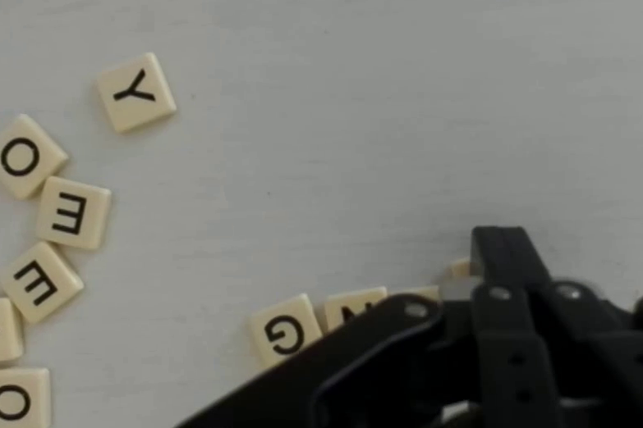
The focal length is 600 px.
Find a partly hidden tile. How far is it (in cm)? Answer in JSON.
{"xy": [75, 203], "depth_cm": 17.6}
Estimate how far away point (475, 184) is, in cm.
17.9
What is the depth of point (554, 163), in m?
0.179
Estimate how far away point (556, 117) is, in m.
0.179
